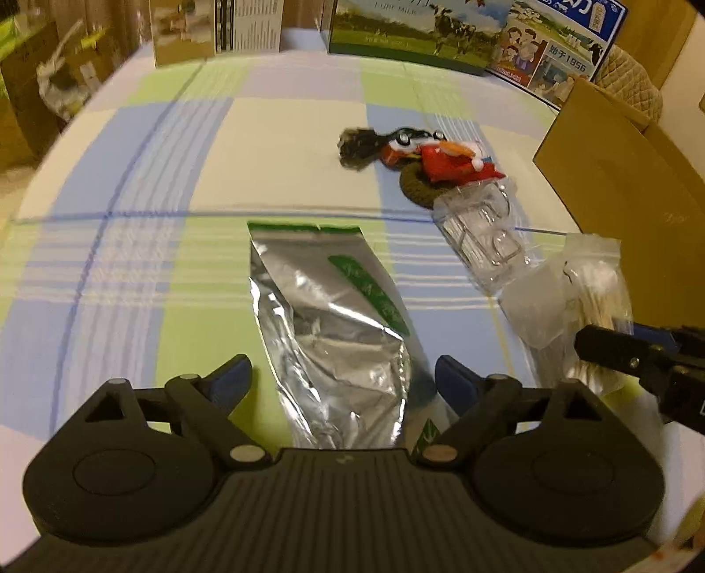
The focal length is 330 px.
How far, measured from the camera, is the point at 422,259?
0.737 ft

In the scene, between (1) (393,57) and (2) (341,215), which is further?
(1) (393,57)

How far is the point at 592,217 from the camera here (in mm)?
260

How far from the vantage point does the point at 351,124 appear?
0.299 metres

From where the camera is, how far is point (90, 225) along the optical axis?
0.647 ft

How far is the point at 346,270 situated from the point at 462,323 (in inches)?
3.81

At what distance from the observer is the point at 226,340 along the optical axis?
174 mm

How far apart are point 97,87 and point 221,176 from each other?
79.8 centimetres

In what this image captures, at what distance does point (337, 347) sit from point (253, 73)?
0.363 metres

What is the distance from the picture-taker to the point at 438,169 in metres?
0.235

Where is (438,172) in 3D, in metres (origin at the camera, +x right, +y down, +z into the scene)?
(0.072, -0.083, 0.236)

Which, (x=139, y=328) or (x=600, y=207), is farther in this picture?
(x=600, y=207)

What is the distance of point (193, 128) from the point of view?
0.875ft

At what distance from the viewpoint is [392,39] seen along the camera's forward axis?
383 mm

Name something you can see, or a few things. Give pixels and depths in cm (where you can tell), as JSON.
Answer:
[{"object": "clear plastic packet", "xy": [485, 234]}, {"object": "black cable", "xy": [357, 143]}, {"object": "silver foil pouch", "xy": [335, 326], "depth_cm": 13.8}, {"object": "red toy", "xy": [450, 165], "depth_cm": 23.1}]

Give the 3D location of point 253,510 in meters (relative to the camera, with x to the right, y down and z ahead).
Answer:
(-0.015, 0.039, 0.044)

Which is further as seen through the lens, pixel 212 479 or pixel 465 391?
pixel 465 391

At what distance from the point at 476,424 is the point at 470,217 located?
192 mm
